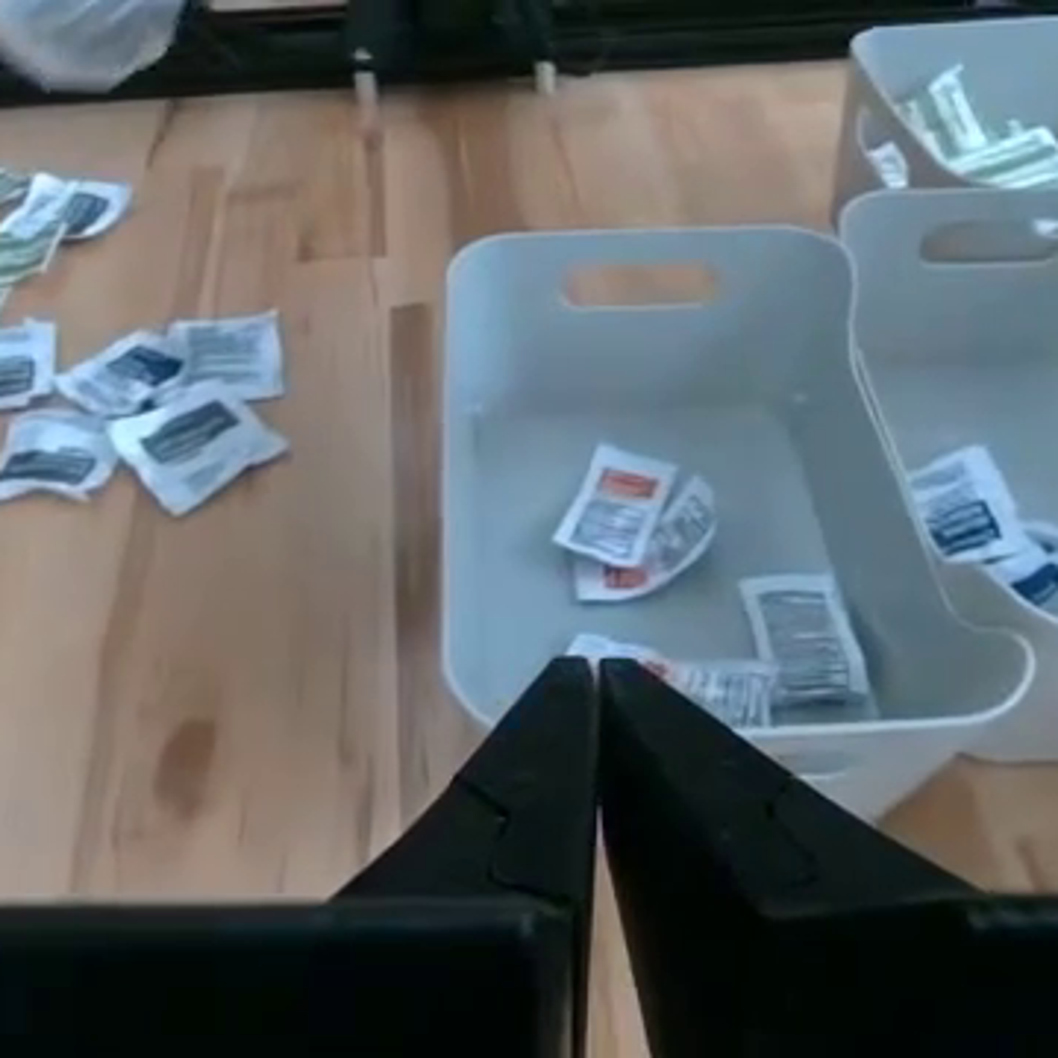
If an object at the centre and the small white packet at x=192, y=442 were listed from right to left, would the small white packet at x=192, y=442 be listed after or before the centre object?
after

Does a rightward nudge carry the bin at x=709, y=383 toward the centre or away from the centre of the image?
away from the centre

